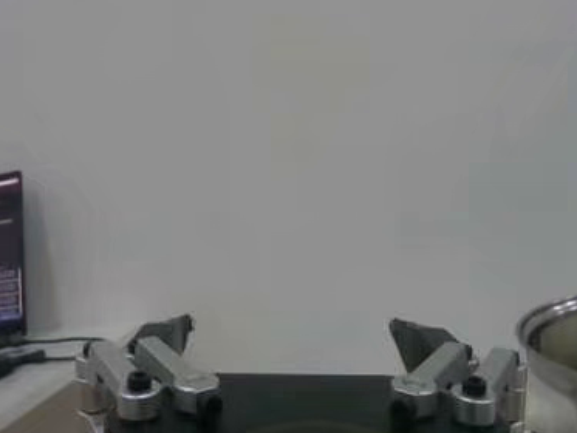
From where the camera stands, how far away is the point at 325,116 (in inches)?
28.60

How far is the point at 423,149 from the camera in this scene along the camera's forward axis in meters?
0.703

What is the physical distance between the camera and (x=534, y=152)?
0.675 meters

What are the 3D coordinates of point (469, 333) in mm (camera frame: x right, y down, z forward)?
(243, 157, 697)

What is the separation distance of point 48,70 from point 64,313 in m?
0.392

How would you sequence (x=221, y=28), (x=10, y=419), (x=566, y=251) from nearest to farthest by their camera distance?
(x=10, y=419), (x=566, y=251), (x=221, y=28)

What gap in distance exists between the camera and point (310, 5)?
72.7 cm

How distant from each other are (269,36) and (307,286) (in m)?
0.368

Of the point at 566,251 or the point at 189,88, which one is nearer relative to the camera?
the point at 566,251

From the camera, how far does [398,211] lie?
0.710 m

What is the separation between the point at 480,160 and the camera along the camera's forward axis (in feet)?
2.261

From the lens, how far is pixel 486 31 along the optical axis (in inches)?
26.90

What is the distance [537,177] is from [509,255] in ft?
0.360

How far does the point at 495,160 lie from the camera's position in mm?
685

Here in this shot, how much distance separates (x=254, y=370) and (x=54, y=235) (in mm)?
382

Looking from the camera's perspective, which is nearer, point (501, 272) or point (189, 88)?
point (501, 272)

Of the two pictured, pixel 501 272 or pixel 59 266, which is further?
pixel 59 266

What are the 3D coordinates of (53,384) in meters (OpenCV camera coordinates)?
(-0.251, 0.178, 0.536)

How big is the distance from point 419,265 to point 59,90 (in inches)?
24.37

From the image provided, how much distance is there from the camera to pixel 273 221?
0.742m

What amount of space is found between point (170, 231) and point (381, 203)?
31.5 centimetres

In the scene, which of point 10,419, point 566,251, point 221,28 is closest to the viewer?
point 10,419

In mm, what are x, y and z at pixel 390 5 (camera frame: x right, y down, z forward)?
(142, -295, 707)
